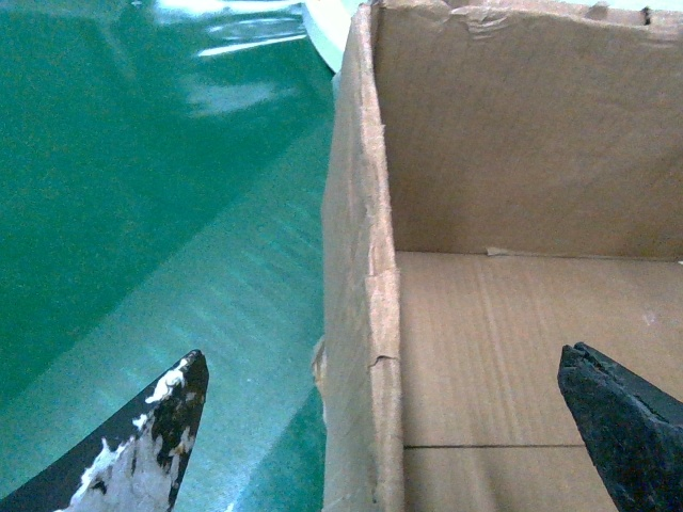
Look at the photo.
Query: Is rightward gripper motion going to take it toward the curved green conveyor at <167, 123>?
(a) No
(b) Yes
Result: (a)
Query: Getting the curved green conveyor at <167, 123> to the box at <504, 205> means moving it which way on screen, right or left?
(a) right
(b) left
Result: (a)
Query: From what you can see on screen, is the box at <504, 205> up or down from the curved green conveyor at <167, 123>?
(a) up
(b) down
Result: (b)
